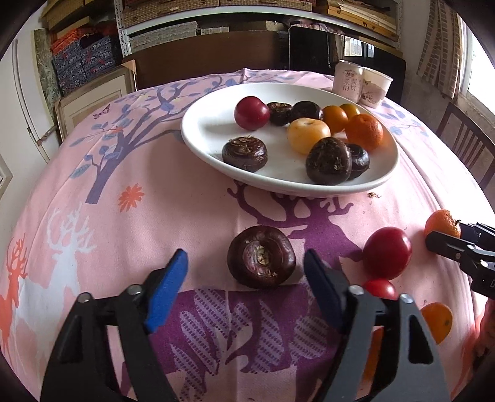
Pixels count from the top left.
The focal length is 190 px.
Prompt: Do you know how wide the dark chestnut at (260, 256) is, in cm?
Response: Approx. 4.0 cm

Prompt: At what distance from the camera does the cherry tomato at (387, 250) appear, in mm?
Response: Approx. 93 mm

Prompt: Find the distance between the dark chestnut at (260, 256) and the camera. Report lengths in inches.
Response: Approx. 4.2 in

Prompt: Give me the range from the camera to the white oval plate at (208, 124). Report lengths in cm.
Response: Approx. 21.6 cm

